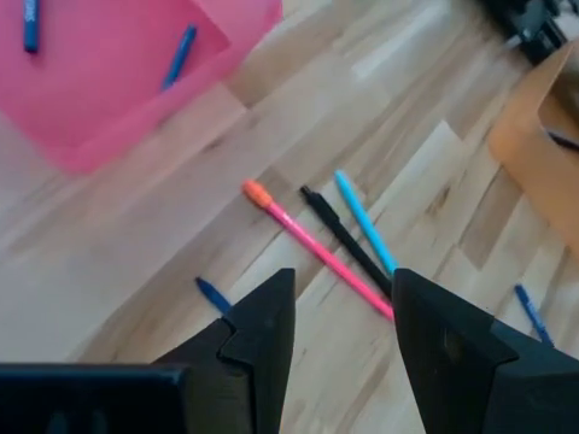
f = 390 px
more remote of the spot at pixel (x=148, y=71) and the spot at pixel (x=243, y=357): The spot at pixel (x=148, y=71)
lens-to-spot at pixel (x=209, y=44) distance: 0.321 metres
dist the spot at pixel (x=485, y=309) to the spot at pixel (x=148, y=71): 0.366 metres
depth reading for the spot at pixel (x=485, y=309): 0.372 metres
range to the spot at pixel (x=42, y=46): 0.274 metres
